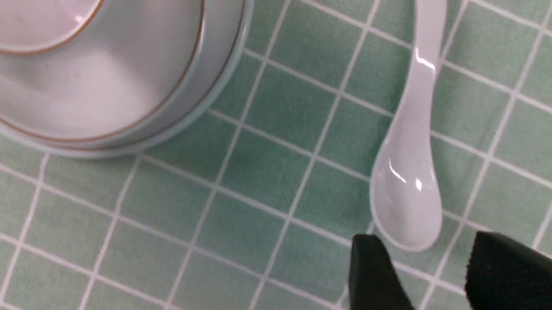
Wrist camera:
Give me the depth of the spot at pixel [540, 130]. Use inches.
9.6 in
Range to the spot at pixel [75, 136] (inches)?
8.6 in
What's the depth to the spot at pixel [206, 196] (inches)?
9.5 in
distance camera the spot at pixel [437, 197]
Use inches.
9.4 in
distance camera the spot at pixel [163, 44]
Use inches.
8.6 in
